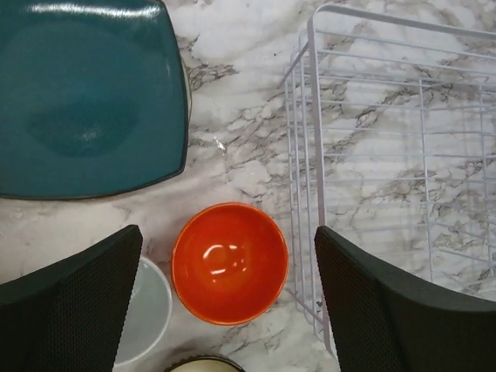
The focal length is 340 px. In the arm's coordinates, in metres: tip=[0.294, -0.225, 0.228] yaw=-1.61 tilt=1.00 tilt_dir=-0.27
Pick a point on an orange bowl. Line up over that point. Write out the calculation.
Orange bowl: at (231, 251)
Where the gripper would land: (167, 225)
Offset right in the image ≈ 0.061 m
Offset up in the image ≈ -0.026 m
Image right, in the arm's axes = (cos(yaw), sin(yaw)) = (cos(-1.61), sin(-1.61)) = (-0.039, -0.999)
Image up, in the arm's axes = (-sin(yaw), cos(yaw)) = (0.999, -0.039)
Move = offset right × image right + offset up × image up = 0.061 × (-0.039, -0.999) + (-0.026) × (0.999, -0.039) = (-0.028, -0.060) m
Target = tip + move = (0.294, -0.225) + (-0.028, -0.060) = (0.266, -0.285) m
Length of the move = √((-0.028)² + (-0.060)²) = 0.066 m
Lined up before the move (within 0.02 m)? 0.066 ≥ 0.02, so no
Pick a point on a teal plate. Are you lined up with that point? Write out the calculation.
Teal plate: at (74, 89)
Where the gripper would land: (167, 225)
Offset right in the image ≈ -0.087 m
Offset up in the image ≈ 0.122 m
Image right, in the arm's axes = (cos(yaw), sin(yaw)) = (cos(-1.61), sin(-1.61)) = (-0.039, -0.999)
Image up, in the arm's axes = (-sin(yaw), cos(yaw)) = (0.999, -0.039)
Move = offset right × image right + offset up × image up = -0.087 × (-0.039, -0.999) + 0.122 × (0.999, -0.039) = (0.125, 0.082) m
Target = tip + move = (0.294, -0.225) + (0.125, 0.082) = (0.419, -0.143) m
Length of the move = √(0.125² + 0.082²) = 0.149 m
Lined up (within 0.02 m)? 0.149 ≥ 0.02, so no
